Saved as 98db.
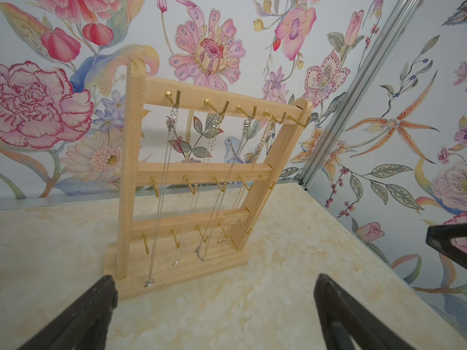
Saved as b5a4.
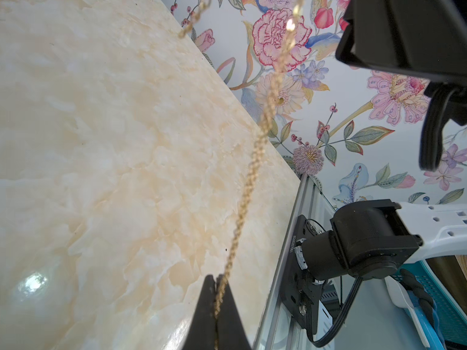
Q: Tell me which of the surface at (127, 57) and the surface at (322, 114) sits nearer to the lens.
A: The surface at (127, 57).
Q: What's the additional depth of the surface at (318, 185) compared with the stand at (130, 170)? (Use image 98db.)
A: About 58 cm.
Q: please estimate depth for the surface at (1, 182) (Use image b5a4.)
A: About 14 cm.
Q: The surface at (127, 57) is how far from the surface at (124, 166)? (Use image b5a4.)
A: About 20 cm.
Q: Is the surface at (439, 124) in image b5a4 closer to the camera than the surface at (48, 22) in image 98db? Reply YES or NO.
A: YES.
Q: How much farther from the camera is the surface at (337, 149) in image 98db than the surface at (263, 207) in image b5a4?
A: 34 cm.
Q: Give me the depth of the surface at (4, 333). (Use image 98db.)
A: About 21 cm.
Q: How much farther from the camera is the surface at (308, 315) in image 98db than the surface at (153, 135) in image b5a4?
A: 9 cm.
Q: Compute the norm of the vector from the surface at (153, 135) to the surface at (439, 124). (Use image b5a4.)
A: About 27 cm.
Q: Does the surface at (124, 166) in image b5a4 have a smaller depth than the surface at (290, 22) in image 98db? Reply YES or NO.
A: YES.
